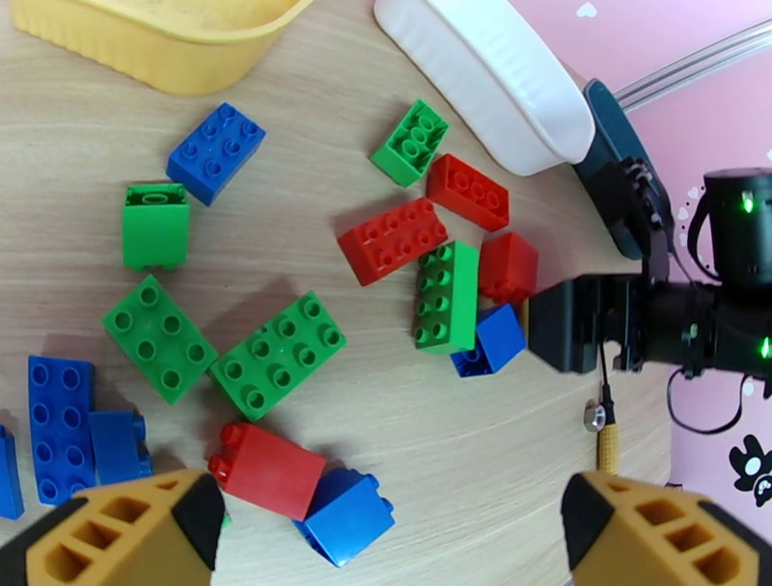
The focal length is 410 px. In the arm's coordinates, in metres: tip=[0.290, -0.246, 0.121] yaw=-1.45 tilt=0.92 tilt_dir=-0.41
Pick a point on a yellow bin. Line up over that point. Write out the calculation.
Yellow bin: at (188, 47)
Spot straight below the gripper: (284, 463)
Offset right in the image ≈ -0.079 m
Offset up in the image ≈ 0.175 m
Image right, in the arm's axes = (cos(yaw), sin(yaw)) = (cos(-1.45), sin(-1.45)) = (0.121, -0.993)
Image up, in the arm's axes = (-sin(yaw), cos(yaw)) = (0.993, 0.121)
Move = offset right × image right + offset up × image up = -0.079 × (0.121, -0.993) + 0.175 × (0.993, 0.121) = (0.164, 0.100) m
Goal = tip + move = (0.290, -0.246) + (0.164, 0.100) = (0.454, -0.146) m
Distance to move = √(0.164² + 0.100²) = 0.192 m
Lined up before moving (within 0.02 m)? 0.192 ≥ 0.02, so no
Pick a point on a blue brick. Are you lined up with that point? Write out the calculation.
Blue brick: at (207, 159)
Spot straight below the gripper: (284, 463)
Offset right in the image ≈ -0.049 m
Offset up in the image ≈ 0.137 m
Image right, in the arm's axes = (cos(yaw), sin(yaw)) = (cos(-1.45), sin(-1.45)) = (0.121, -0.993)
Image up, in the arm's axes = (-sin(yaw), cos(yaw)) = (0.993, 0.121)
Move = offset right × image right + offset up × image up = -0.049 × (0.121, -0.993) + 0.137 × (0.993, 0.121) = (0.130, 0.065) m
Goal = tip + move = (0.290, -0.246) + (0.130, 0.065) = (0.420, -0.181) m
Distance to move = √(0.130² + 0.065²) = 0.145 m
Lined up (within 0.02 m)? 0.145 ≥ 0.02, so no
